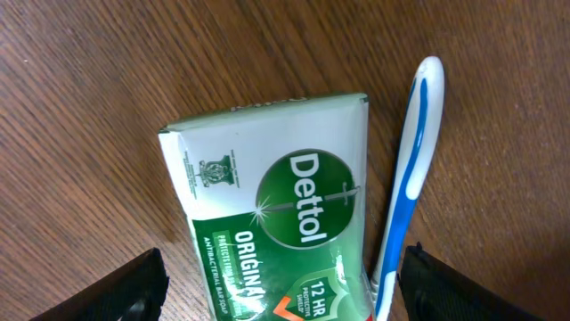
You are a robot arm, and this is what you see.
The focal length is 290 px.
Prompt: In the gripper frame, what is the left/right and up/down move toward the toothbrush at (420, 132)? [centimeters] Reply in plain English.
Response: Aligning the claw with the toothbrush at (420, 132) in the gripper's frame takes 4.7 centimeters to the right and 3.7 centimeters up.

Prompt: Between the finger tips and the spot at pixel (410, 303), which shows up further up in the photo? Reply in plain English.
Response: In the photo, the finger tips appear further up.

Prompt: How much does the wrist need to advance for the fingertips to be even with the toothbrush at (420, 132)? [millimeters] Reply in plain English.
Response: Along the gripper's pointing direction, the toothbrush at (420, 132) lies ahead of the fingertips by 23 millimeters.

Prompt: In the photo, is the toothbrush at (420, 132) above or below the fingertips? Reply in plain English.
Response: In the photo, the toothbrush at (420, 132) is above the fingertips.

